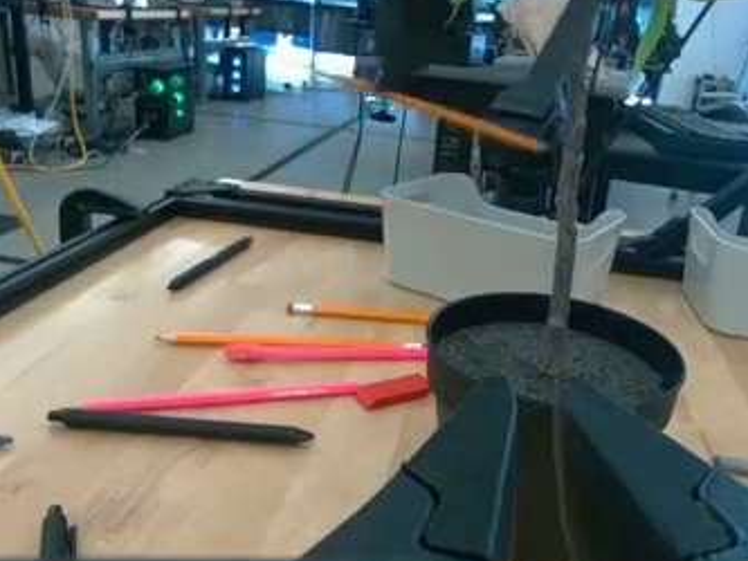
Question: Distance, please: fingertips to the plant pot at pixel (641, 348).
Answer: The plant pot at pixel (641, 348) lies roughly 26.7 cm from the fingertips.

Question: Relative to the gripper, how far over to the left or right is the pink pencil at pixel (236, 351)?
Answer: Relative to the jaws, the side-to-side position of the pink pencil at pixel (236, 351) is 17.5 cm left.

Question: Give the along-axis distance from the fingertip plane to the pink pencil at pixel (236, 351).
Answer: To be level with the pink pencil at pixel (236, 351), the gripper must still advance 36.5 cm.

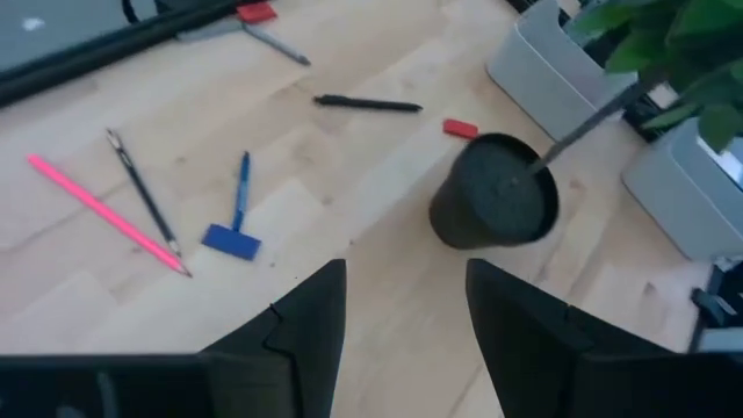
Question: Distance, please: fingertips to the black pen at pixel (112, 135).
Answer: The black pen at pixel (112, 135) lies roughly 37.0 cm from the fingertips.

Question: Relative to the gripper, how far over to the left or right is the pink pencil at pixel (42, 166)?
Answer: Relative to the jaws, the side-to-side position of the pink pencil is 30.0 cm left.

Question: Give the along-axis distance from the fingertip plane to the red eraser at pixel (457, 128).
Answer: To be level with the red eraser at pixel (457, 128), the gripper must still advance 42.2 cm.

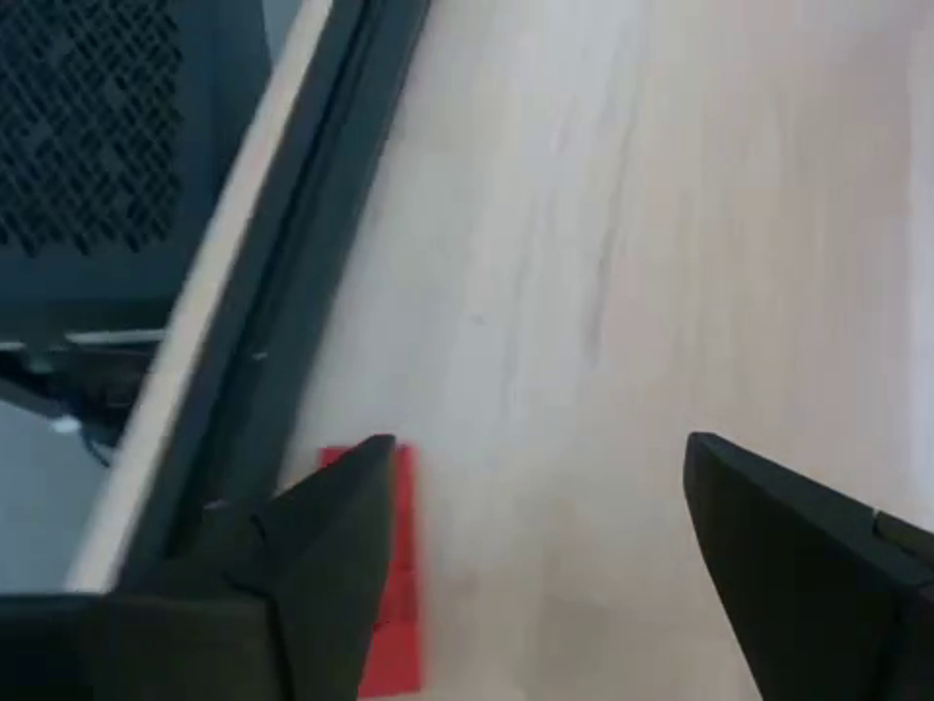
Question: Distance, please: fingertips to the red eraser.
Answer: The red eraser lies roughly 4.9 cm from the fingertips.

